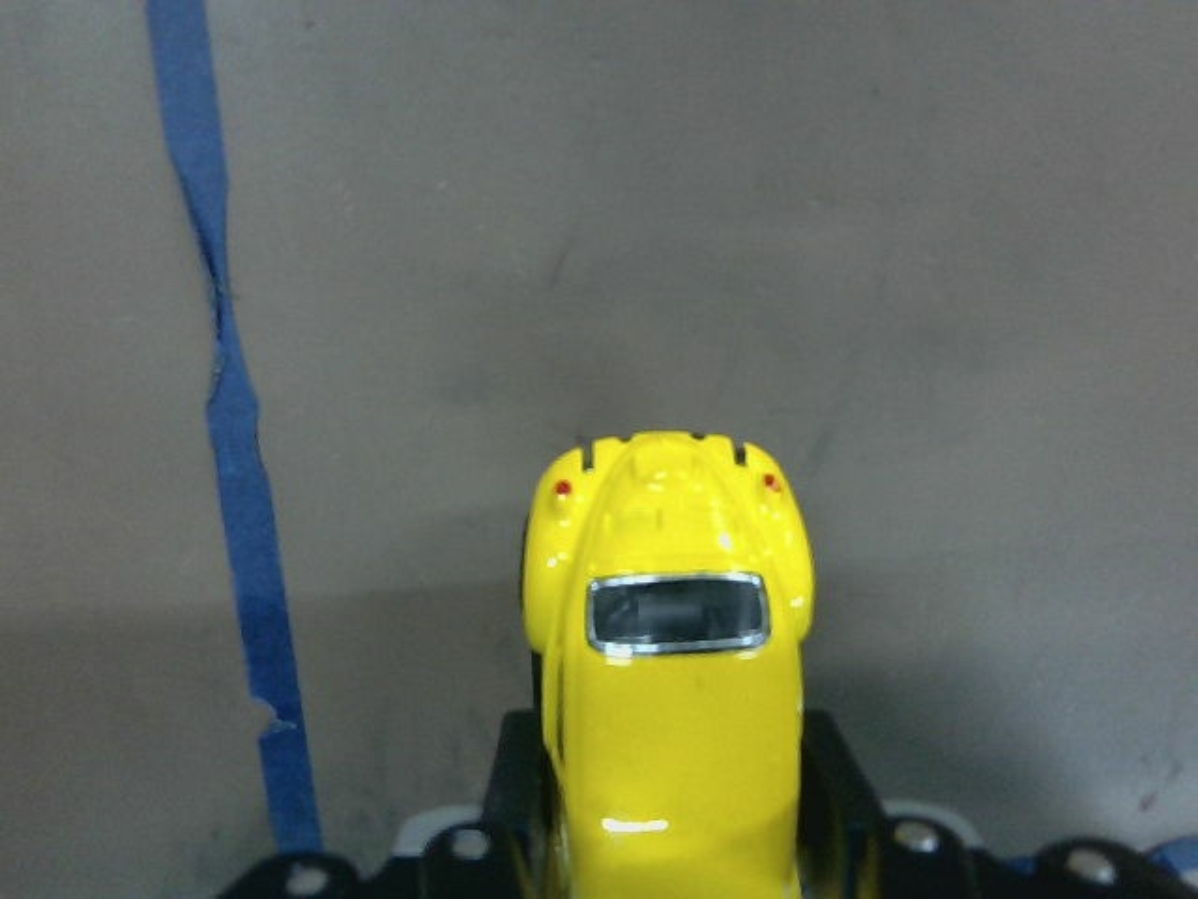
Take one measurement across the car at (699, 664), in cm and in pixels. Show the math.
Actual size ≈ 4.1 cm
Opposite edges: (538, 664), (800, 664)
Size in the image = 800 − 538 = 262 px
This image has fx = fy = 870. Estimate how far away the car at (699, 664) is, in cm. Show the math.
Depth = focal length × actual size / size in the image = 870 × 4.1 / 262 = 13.6 cm
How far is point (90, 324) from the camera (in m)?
0.161
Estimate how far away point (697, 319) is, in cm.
17.0
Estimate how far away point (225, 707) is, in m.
0.181
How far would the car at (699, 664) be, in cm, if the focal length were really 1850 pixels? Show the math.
Depth = focal length × actual size / size in the image = 1850 × 4.1 / 262 = 29.0 cm
